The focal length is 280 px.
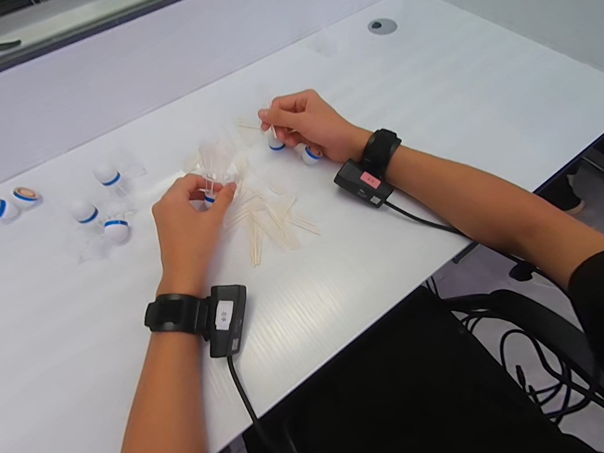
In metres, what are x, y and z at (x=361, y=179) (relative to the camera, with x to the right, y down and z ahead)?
(0.074, -0.058, 0.350)

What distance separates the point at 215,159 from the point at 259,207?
0.279ft

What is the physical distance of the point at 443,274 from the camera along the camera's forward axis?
43.74 inches

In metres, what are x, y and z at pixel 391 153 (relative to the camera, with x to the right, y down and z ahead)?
(0.111, -0.091, 0.349)

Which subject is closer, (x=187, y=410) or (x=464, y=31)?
(x=187, y=410)

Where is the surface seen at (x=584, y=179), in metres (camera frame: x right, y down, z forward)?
(1.265, -0.211, 1.257)

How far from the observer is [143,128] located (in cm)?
47.8

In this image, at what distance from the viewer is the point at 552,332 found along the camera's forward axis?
0.37m

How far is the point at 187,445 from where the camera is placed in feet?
0.77

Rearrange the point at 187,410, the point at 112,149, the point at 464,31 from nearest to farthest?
the point at 187,410
the point at 112,149
the point at 464,31

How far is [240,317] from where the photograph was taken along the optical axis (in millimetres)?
294

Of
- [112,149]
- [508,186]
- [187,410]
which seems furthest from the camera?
[112,149]

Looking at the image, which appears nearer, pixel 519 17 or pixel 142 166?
pixel 142 166

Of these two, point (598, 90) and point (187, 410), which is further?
point (598, 90)

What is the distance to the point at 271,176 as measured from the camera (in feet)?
1.35

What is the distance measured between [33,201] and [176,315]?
33.1 cm

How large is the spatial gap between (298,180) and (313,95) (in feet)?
0.38

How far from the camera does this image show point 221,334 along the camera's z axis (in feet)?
0.92

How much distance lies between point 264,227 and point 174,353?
17.3 centimetres

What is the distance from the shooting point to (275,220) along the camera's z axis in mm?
374

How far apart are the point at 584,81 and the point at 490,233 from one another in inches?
16.31

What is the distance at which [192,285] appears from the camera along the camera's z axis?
0.29 m

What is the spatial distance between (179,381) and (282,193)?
249mm
